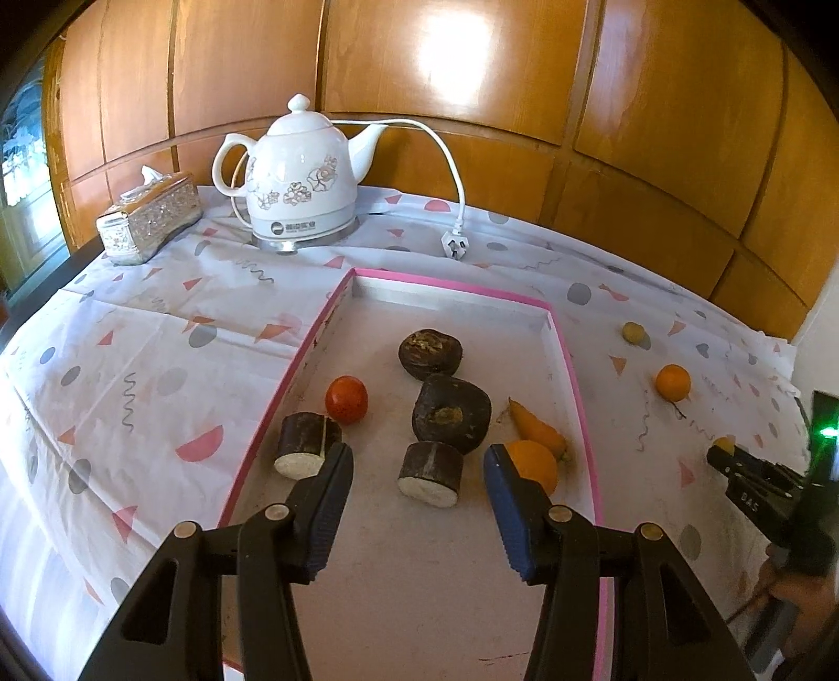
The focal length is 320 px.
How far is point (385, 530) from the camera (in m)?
0.152
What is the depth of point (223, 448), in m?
0.173
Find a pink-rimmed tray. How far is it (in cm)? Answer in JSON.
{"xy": [533, 371], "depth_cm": 24.5}
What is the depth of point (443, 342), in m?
0.222
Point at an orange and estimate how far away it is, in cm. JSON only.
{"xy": [533, 463], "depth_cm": 15.2}
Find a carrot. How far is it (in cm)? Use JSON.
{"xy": [537, 429], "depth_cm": 19.1}
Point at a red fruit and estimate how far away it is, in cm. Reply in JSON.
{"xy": [345, 399], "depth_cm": 18.1}
